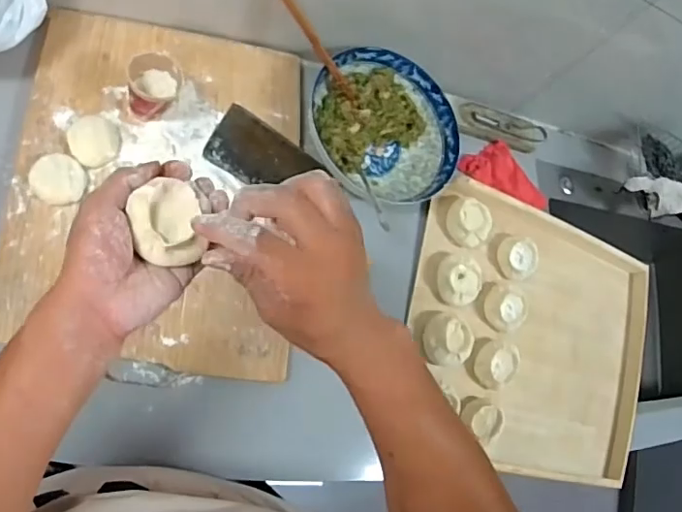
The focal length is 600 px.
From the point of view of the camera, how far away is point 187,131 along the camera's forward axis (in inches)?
28.69

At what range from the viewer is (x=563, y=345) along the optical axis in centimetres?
94.8

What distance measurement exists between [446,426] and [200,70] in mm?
574

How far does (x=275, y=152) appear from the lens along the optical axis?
0.78 meters

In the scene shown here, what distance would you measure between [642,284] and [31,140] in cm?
106.6

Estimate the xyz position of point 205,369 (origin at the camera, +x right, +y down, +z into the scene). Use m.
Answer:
(-0.156, 0.136, 0.684)

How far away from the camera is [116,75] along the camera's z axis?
0.71 metres

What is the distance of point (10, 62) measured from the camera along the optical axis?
2.164ft

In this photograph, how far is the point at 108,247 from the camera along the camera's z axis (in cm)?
36.6

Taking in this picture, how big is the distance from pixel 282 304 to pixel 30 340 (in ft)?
0.55

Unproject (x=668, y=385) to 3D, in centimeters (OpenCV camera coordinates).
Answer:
(86.9, 34.6, 135.3)

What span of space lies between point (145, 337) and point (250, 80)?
1.253 ft

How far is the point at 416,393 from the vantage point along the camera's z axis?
1.380 feet

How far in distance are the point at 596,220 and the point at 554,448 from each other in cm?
87.5

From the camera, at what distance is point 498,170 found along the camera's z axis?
0.95m

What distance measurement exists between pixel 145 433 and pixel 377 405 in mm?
365

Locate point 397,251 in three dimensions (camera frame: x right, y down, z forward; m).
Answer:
(0.080, -0.005, 0.834)

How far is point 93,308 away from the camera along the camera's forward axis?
36.3cm
